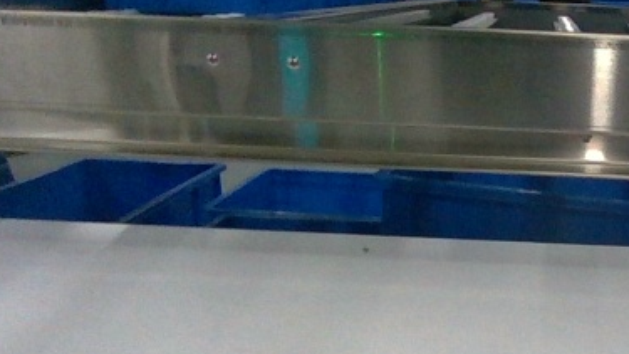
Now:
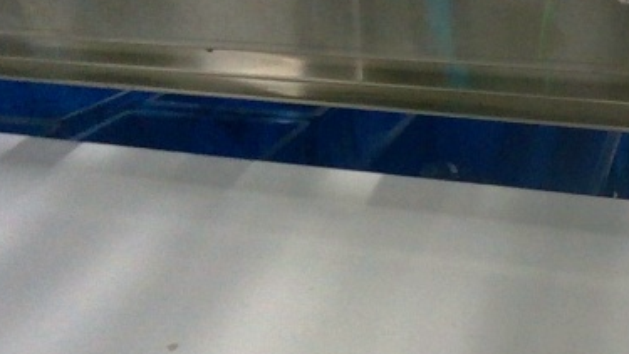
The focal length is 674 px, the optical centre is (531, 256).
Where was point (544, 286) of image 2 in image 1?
[250, 289]
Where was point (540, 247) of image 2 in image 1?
[254, 265]
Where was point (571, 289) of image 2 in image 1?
[272, 289]
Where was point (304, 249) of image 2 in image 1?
[42, 276]
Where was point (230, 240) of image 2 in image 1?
out of view
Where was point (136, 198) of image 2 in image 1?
out of view
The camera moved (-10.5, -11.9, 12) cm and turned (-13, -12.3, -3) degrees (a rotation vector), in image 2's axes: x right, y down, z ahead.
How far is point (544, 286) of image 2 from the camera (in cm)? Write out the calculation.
Match in image 1: (250, 289)
Lens distortion: small
Without the rotation = (250, 289) rotated by (13, 12.3, 3) degrees = (408, 126)
Disparity in y = 126 - 286 = -160 px
Pixels from centre = 126 - 256 = -130 px
Depth = (focal length * move down - pixels from centre * move ahead) / disparity = (674 * (-11.9) - (-130) * 12) / (-160) = (-8020.6 - (-1560)) / (-160) = -6460.6 / (-160) = 40.4 cm
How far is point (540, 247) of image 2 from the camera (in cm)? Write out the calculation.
Match in image 1: (254, 265)
Lens distortion: small
Without the rotation = (254, 265) rotated by (13, 12.3, 3) degrees = (411, 103)
Disparity in y = 103 - 247 = -144 px
Pixels from centre = 103 - 256 = -153 px
Depth = (focal length * move down - pixels from centre * move ahead) / disparity = (674 * (-11.9) - (-153) * 12) / (-144) = (-8020.6 - (-1836)) / (-144) = -6184.6 / (-144) = 42.9 cm
